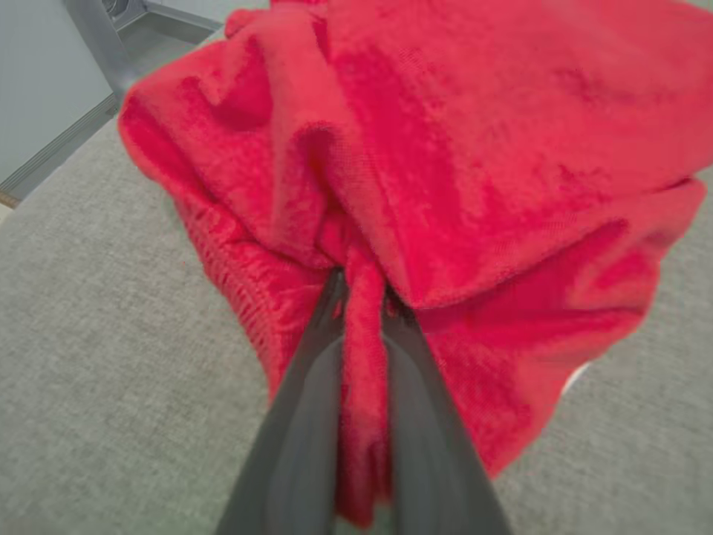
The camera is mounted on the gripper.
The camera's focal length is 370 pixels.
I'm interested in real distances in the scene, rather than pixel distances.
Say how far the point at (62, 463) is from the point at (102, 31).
Roughly 625mm
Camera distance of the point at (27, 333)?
Roughly 113mm
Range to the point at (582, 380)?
Roughly 106mm
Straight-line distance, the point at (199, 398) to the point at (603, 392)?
Roughly 116mm
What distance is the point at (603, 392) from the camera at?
Roughly 105mm
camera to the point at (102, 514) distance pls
Roughly 89mm
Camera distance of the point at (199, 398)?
Roughly 103mm
